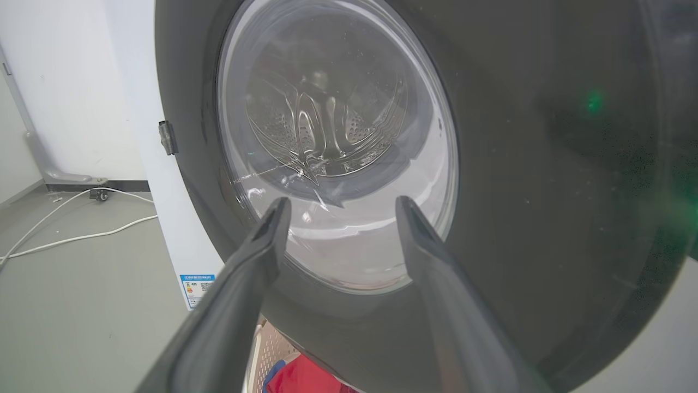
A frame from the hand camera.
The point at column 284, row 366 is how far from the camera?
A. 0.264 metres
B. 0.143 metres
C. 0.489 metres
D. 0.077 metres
C. 0.489 metres
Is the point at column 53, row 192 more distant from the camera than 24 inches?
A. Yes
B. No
A. Yes
